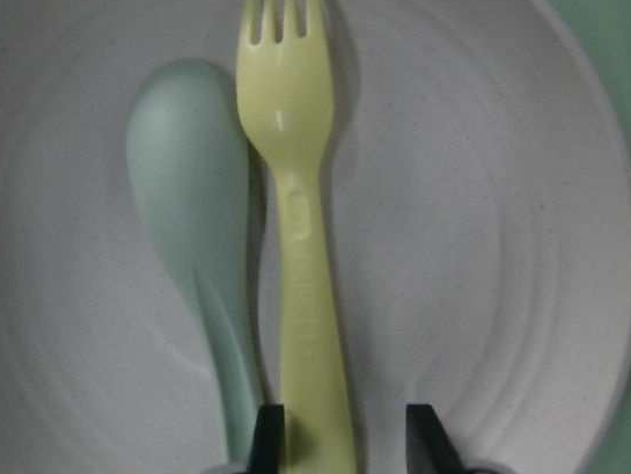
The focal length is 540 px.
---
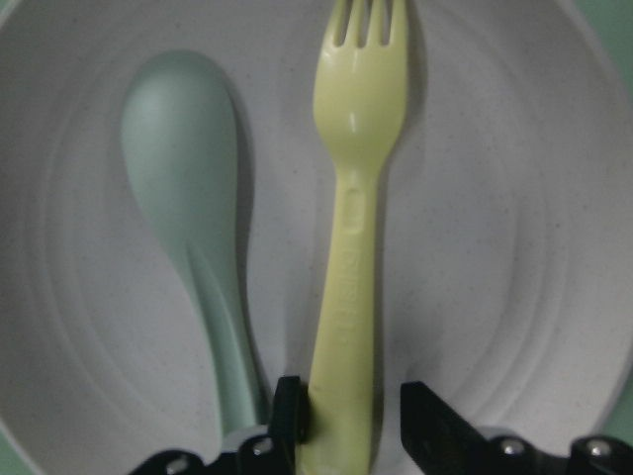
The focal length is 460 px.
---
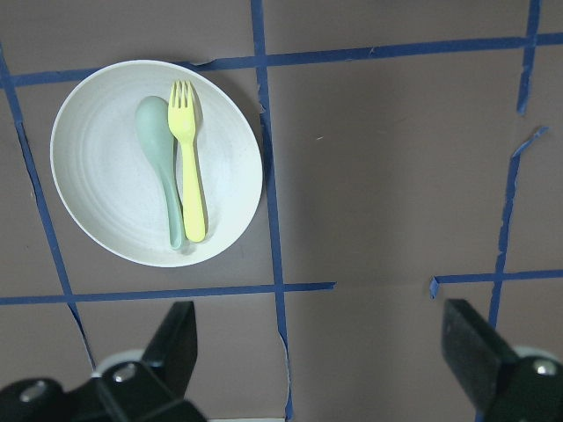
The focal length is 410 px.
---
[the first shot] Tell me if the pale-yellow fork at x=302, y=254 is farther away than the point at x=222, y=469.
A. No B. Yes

B

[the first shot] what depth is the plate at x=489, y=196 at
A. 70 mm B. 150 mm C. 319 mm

B

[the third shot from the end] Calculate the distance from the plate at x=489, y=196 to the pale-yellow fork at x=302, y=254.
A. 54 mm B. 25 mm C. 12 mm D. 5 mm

A

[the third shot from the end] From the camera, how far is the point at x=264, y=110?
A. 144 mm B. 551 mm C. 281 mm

A

